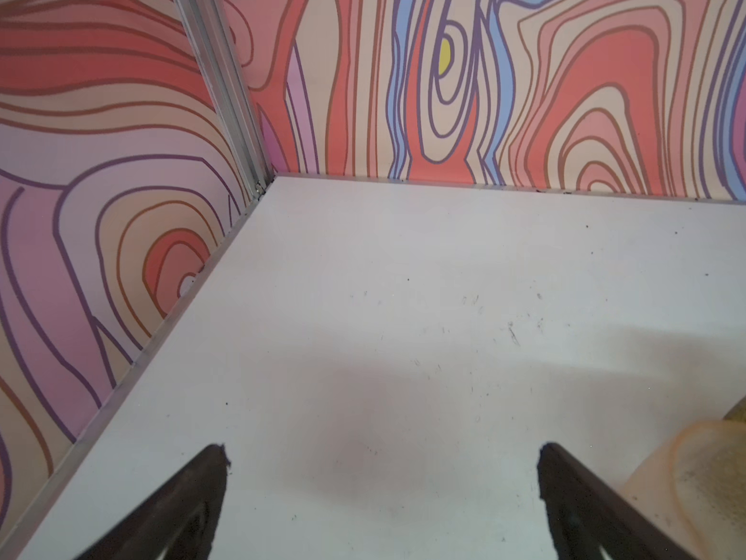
Does the pink tumbler located at (739,508) appear on the left or right relative to the tool tip? Answer in a sentence. It's right for the pink tumbler located at (739,508).
vertical offset of the pink tumbler located at (739,508) from the tool axis in the gripper frame? (Unit: metres) Answer in a sentence. It's 0.083 m down.
How much more forward travel do the fingers need to be level with the pink tumbler located at (739,508)? (Unit: metres) Tell me briefly. The pink tumbler located at (739,508): 0.035 m.
